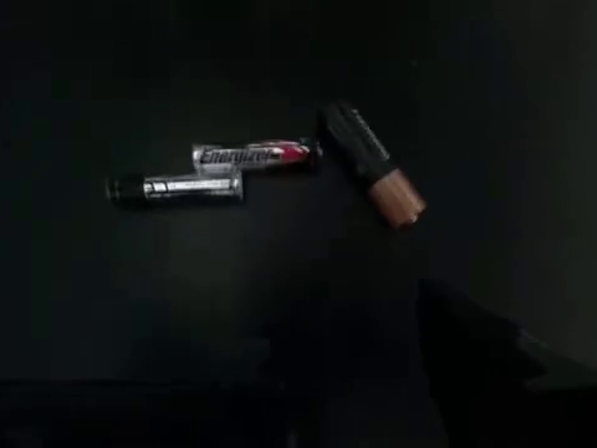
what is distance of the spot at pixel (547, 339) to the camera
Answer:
13.8 cm.
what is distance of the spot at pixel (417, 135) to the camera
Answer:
15.1 cm.
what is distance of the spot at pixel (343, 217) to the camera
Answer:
14.5 cm.
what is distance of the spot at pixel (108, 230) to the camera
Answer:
14.3 cm.
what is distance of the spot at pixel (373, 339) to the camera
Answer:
13.8 cm.
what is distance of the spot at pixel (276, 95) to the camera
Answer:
15.2 cm.
